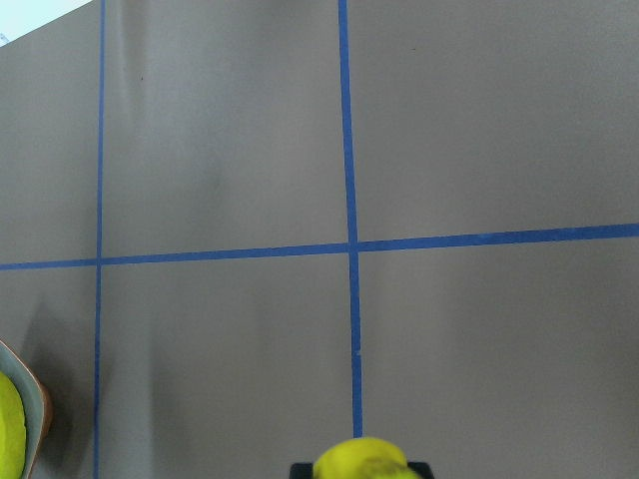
Operator: Checking: how far is the spot at pixel (151, 355) from my camera right now? Measure in centimetres.
Robot: 59.4 centimetres
Operator: How far off is the spot at pixel (4, 187) from the spot at pixel (245, 259)? Measure in centimetres.
Robot: 54.9 centimetres
Operator: Is the spot at pixel (245, 259) or the spot at pixel (352, 325) the nearer one?
Robot: the spot at pixel (352, 325)
Operator: What's the additional depth of the spot at pixel (127, 21) compared with the spot at pixel (524, 51)? Measure in centimetres.
Robot: 26.5 centimetres
Operator: depth of the spot at pixel (93, 78)
Measure in centimetres.
Robot: 68.9 centimetres
Operator: Straight-line distance, the spot at pixel (127, 21) to the spot at pixel (524, 51)? Measure in centimetres.
Robot: 54.3 centimetres
Operator: How far apart are the spot at pixel (151, 355) and the spot at pixel (93, 78) in real space, point to point? Measure in centimetres.
Robot: 42.1 centimetres
